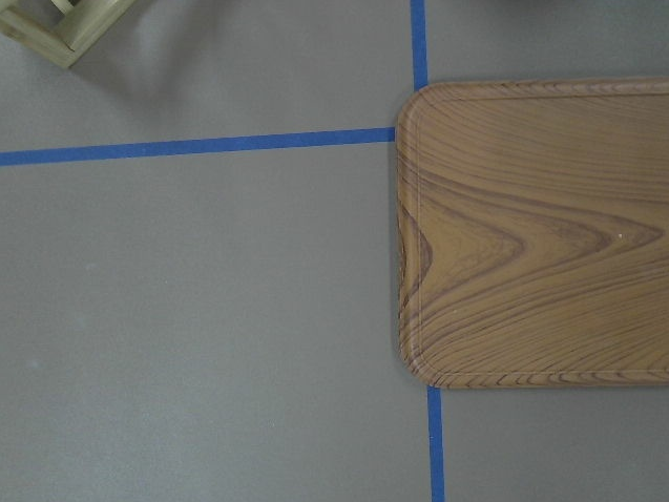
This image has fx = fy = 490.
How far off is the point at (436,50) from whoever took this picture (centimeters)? 34.6 centimeters.
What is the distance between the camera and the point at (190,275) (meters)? 0.363 meters.
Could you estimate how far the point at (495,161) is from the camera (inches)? 13.3 inches.
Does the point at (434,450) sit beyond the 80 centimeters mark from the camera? Nope.
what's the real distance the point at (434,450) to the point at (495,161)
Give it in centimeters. 21.5 centimeters.
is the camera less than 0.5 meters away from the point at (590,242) Yep.
